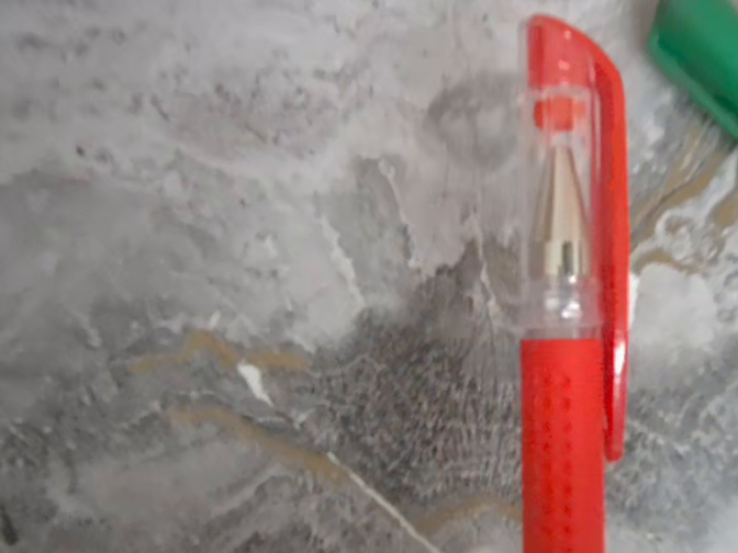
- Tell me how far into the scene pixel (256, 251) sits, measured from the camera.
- About 134 mm.
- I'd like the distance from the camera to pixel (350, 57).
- About 135 mm.
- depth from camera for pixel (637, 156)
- About 122 mm.
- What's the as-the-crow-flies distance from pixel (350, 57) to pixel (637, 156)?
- About 51 mm.
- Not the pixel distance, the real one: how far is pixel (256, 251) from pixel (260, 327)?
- About 12 mm.
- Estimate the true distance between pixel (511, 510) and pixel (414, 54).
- About 75 mm.
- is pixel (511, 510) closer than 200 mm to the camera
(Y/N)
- Y.
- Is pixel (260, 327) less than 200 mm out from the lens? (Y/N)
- Y.
